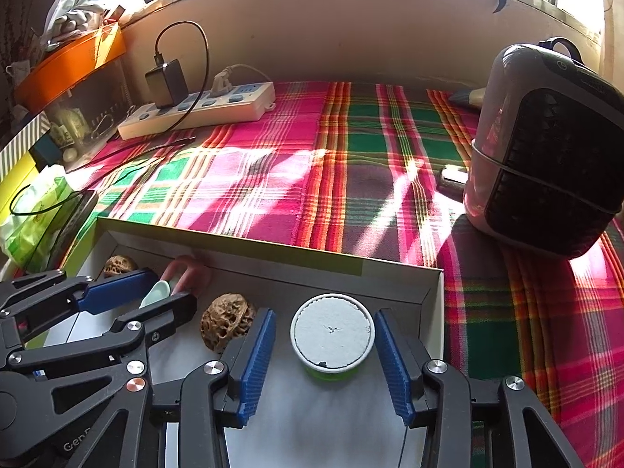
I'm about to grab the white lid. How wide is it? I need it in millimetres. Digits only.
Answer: 34
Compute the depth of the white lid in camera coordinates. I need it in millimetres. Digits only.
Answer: 103
